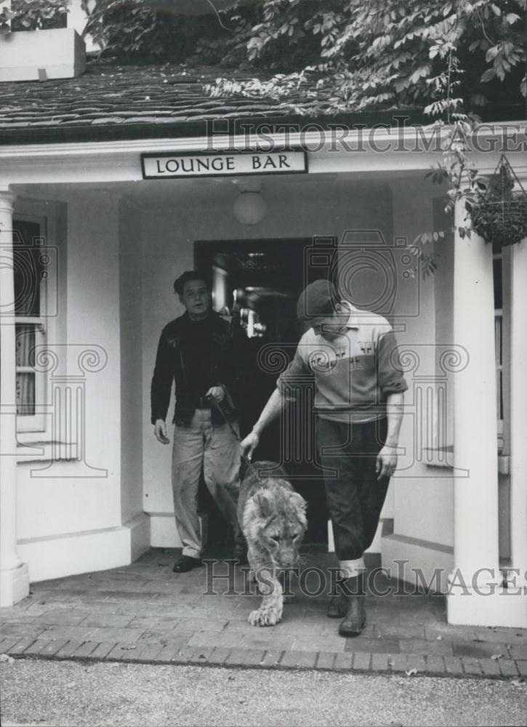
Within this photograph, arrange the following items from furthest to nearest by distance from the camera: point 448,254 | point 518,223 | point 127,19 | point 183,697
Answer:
point 127,19, point 448,254, point 518,223, point 183,697

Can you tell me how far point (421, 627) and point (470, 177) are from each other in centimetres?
287

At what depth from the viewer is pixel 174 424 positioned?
7.10m

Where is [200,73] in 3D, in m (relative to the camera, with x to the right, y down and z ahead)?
(-0.56, -2.59, 7.59)

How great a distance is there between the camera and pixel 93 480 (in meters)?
6.96

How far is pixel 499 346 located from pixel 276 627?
2.62 metres

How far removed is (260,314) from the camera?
7.70 m

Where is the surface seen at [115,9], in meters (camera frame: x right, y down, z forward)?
(-1.50, -3.60, 8.68)

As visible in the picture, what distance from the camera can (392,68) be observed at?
5.81 metres

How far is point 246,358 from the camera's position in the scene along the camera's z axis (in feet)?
25.1

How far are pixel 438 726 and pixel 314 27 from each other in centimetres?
567

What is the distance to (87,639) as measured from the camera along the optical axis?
17.3 ft

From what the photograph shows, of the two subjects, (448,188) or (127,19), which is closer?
(448,188)

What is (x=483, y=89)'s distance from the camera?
5637 mm

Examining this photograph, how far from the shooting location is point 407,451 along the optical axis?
262 inches

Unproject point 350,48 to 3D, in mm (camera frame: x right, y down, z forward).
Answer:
(691, -2495, 6750)

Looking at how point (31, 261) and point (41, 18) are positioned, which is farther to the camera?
point (41, 18)

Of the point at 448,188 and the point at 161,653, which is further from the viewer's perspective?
the point at 448,188

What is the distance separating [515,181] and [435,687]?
10.2 ft

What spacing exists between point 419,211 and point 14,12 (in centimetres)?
472

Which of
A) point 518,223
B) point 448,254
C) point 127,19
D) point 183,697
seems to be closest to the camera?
point 183,697

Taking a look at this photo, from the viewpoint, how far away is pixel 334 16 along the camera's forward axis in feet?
24.2

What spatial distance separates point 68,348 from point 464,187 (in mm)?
3378
